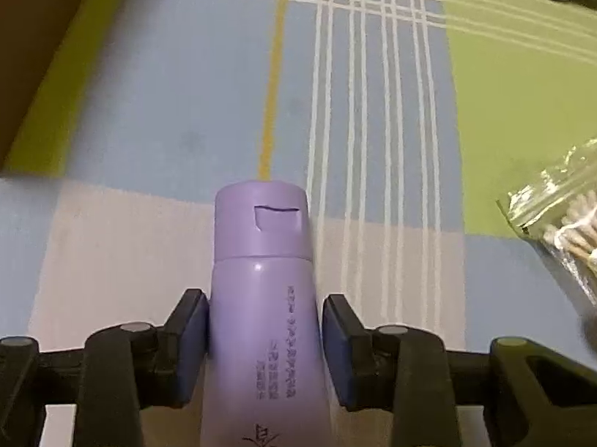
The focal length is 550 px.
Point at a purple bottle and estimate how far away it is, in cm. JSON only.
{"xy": [267, 404], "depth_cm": 12.3}
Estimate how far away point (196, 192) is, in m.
0.185
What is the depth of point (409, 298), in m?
0.178
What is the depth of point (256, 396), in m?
0.124
